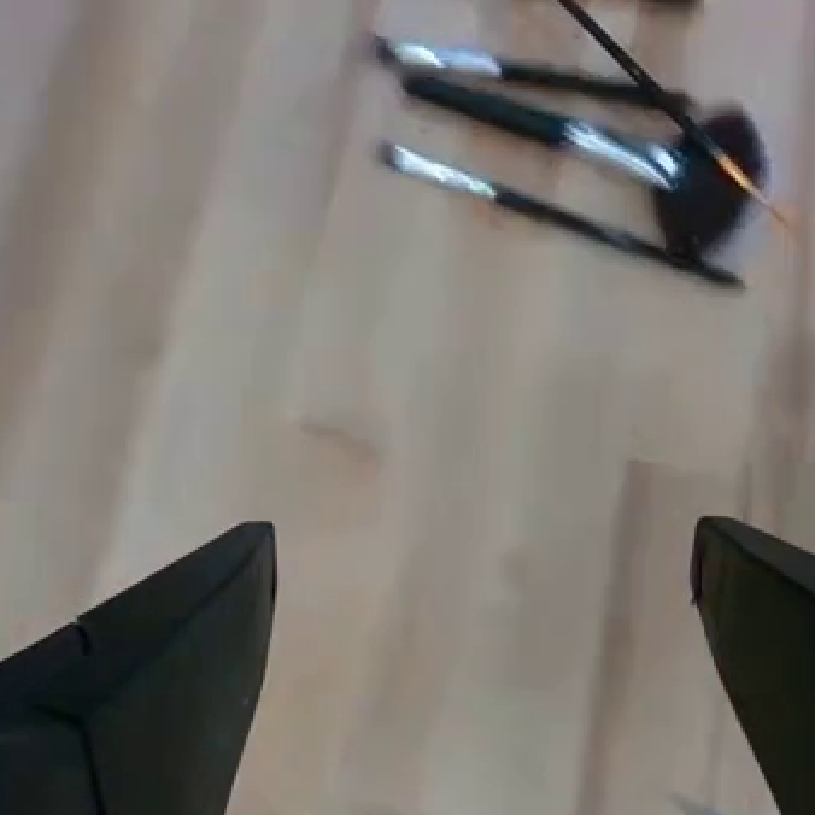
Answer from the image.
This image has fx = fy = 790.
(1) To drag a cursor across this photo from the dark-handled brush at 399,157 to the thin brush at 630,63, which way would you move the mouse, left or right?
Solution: right
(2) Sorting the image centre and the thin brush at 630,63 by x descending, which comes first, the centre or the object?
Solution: the object
